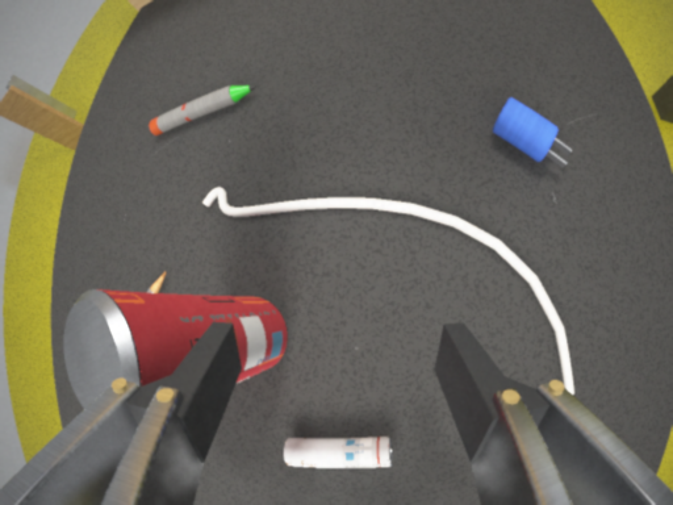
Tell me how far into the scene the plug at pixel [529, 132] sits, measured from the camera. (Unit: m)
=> The camera is 0.157 m from the plug at pixel [529, 132].
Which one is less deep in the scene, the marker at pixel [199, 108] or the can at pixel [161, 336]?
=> It looks like the can is nearer.
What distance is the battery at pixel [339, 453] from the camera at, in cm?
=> 16.1 cm, roughly.
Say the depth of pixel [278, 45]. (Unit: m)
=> Pixel [278, 45] sits about 0.244 m away.
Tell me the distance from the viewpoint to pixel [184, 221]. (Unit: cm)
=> Maybe 23.5 cm.
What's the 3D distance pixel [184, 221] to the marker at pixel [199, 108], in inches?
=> Roughly 4.2 in in a straight line.
